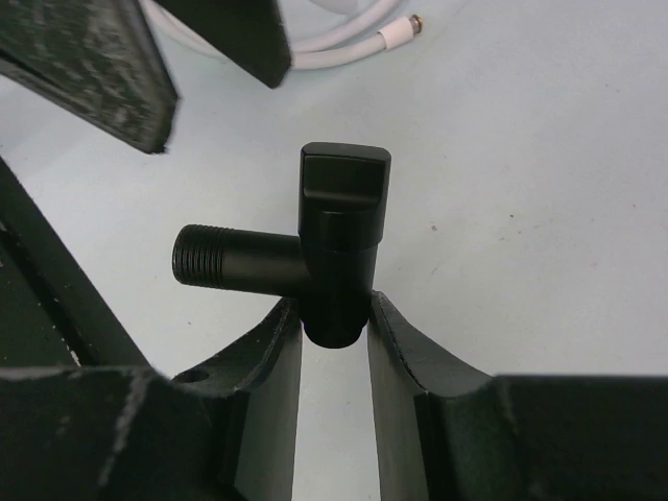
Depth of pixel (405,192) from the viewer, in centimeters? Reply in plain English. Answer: The distance from the camera to pixel (405,192) is 35.0 centimeters.
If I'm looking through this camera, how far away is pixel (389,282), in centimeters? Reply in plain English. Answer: Pixel (389,282) is at a depth of 33.0 centimeters.
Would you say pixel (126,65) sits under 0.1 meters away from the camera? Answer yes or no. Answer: Yes
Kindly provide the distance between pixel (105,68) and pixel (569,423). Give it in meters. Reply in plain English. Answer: Between pixel (105,68) and pixel (569,423), the distance is 0.086 meters.
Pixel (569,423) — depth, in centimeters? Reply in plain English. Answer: The depth of pixel (569,423) is 3.2 centimeters.
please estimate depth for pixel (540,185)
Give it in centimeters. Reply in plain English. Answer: The camera sees pixel (540,185) at a depth of 34.7 centimeters.
